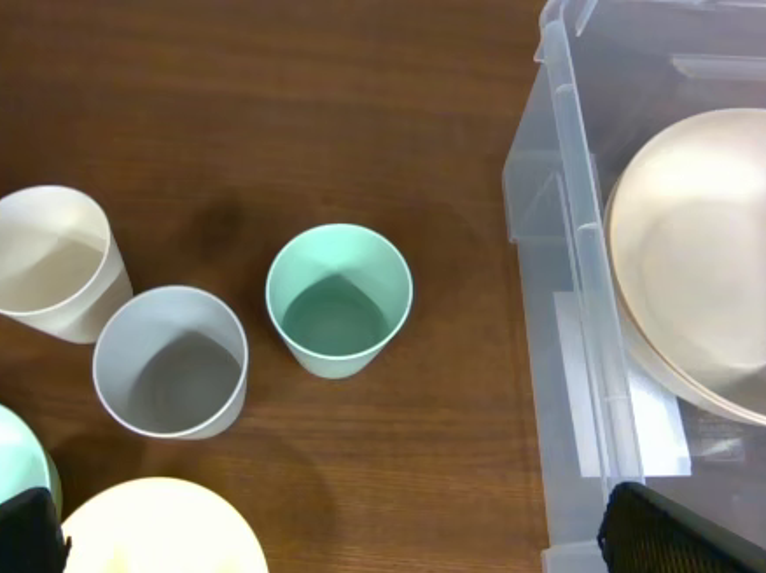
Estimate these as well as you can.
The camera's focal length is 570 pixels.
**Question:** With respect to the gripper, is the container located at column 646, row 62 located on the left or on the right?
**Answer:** right

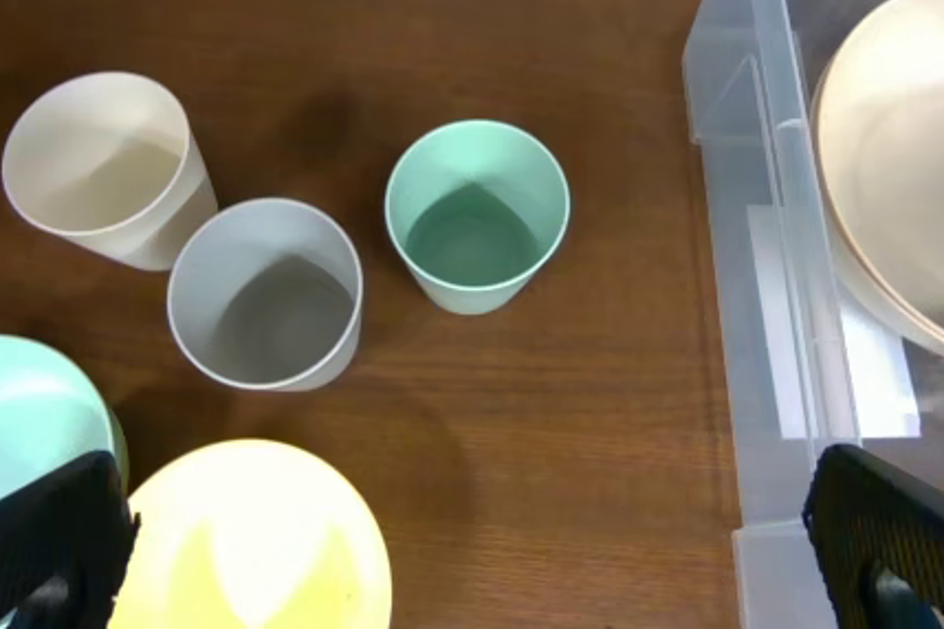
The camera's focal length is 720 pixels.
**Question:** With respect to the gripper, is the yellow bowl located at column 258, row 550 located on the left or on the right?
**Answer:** left

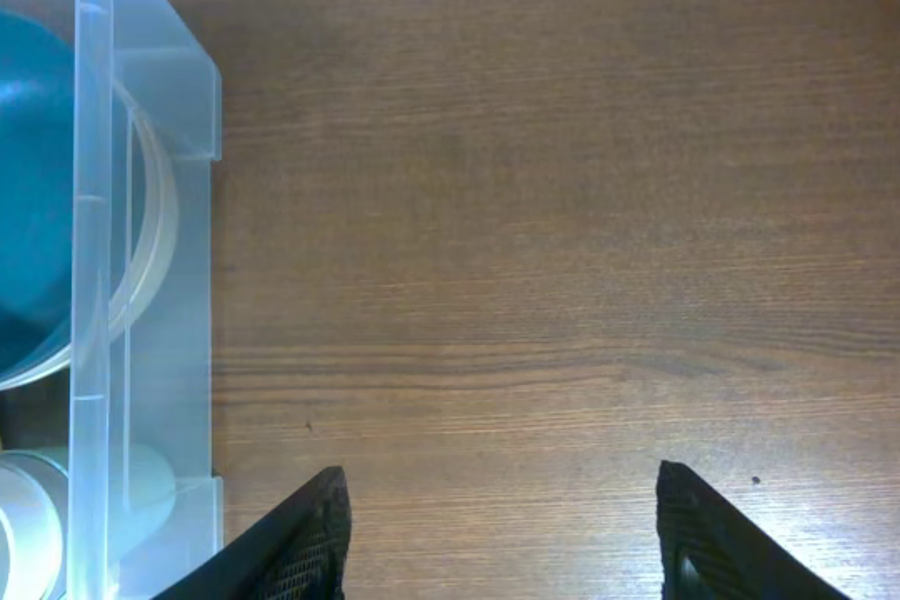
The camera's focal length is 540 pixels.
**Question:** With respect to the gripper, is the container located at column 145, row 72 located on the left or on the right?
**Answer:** left

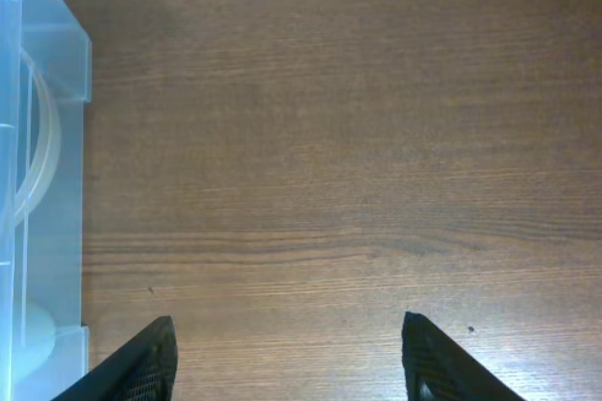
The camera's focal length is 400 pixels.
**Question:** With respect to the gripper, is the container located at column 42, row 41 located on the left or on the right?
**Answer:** left

